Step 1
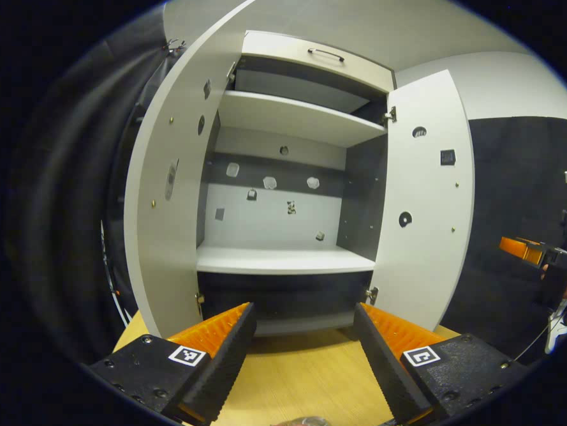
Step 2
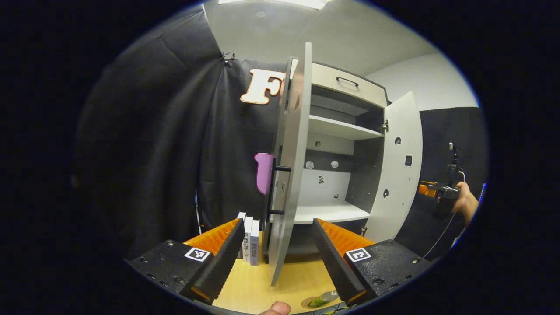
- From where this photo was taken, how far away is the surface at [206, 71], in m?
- 0.489 m
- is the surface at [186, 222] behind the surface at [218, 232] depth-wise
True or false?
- true
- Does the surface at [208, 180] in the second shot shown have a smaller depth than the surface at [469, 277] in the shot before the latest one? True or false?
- false
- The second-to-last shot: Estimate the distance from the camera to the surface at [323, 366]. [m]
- 0.216 m
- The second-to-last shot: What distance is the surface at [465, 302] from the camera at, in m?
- 0.348 m
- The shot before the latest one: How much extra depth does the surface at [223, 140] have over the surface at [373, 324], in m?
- 0.218 m
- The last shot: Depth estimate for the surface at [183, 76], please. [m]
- 0.373 m
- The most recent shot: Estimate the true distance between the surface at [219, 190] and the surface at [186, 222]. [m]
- 0.258 m
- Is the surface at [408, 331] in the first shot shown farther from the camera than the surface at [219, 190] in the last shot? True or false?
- false
